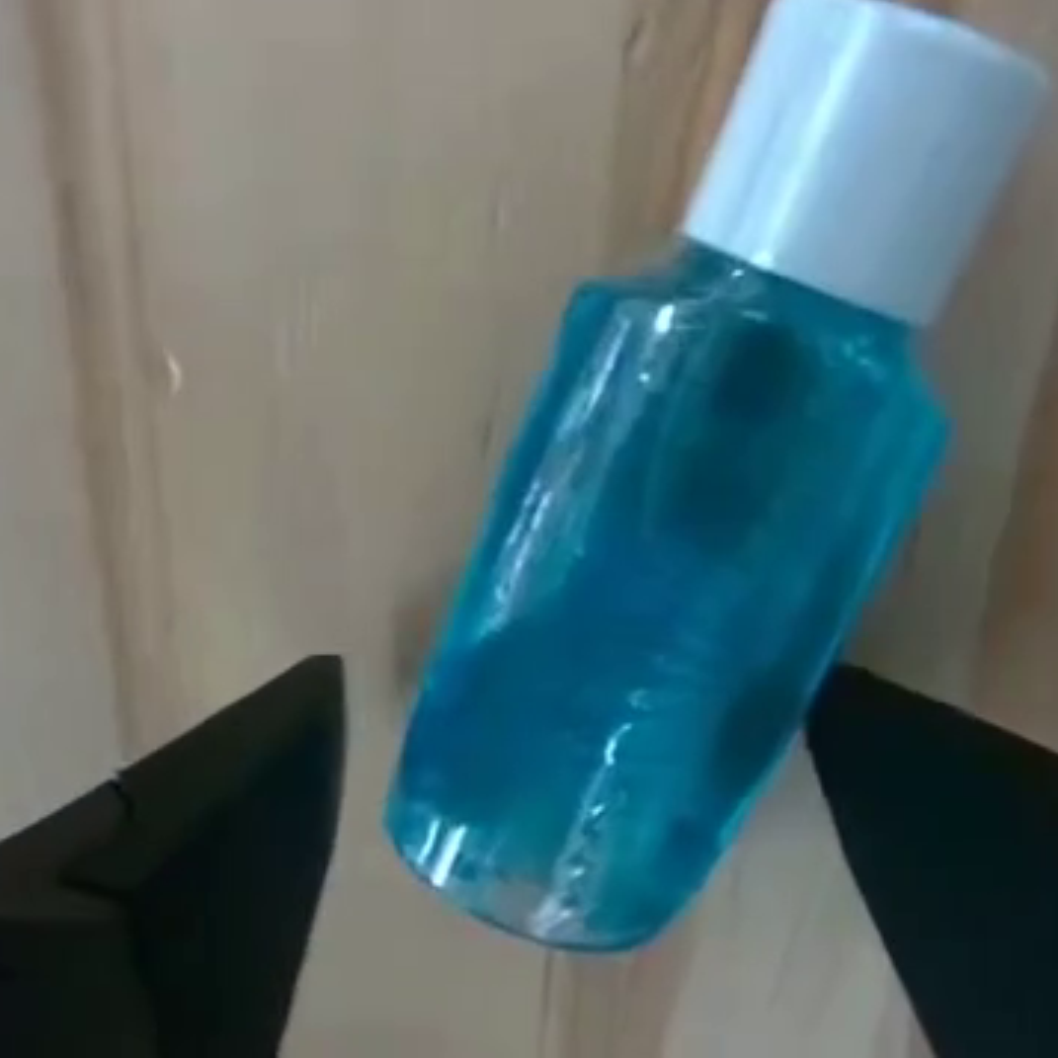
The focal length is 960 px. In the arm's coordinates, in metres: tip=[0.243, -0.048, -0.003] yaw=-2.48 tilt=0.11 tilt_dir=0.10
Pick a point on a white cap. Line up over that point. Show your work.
White cap: pixel (866, 152)
Where the gripper would land: (587, 701)
Gap right in the image ~ 0.022 m
Gap up in the image ~ 0.058 m
Image right, in the arm's axes = (cos(yaw), sin(yaw)) = (cos(-2.48), sin(-2.48)) = (-0.789, -0.614)
Image up, in the arm's axes = (-sin(yaw), cos(yaw)) = (0.614, -0.789)
Move = gap right * image right + gap up * image up = 0.022 * (-0.789, -0.614) + 0.058 * (0.614, -0.789) = (0.018, -0.059) m
New position = tip + move = (0.243, -0.048) + (0.018, -0.059) = (0.261, -0.107) m
Distance to move = sqrt(0.018**2 + (-0.059)**2) = 0.062 m
Lined up before moving (within 0.02 m)? 0.062 >= 0.02, so no
